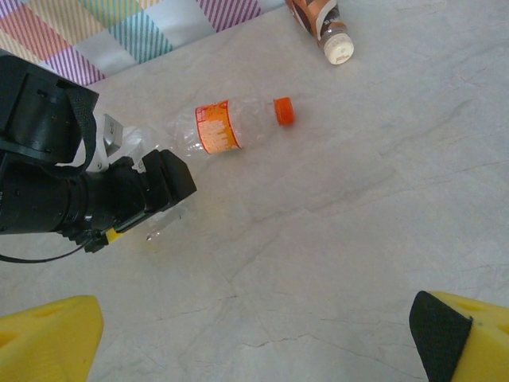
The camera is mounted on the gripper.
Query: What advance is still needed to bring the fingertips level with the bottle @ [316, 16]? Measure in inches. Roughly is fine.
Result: About 14 in.
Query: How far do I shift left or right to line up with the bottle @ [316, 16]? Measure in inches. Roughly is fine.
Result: It's 3 in to the right.
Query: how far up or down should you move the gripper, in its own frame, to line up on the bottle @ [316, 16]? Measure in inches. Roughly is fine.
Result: You'd move 4 in up.
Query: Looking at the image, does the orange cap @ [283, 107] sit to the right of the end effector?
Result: yes
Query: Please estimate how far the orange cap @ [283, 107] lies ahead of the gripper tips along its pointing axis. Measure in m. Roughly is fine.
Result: About 0.29 m along the axis.
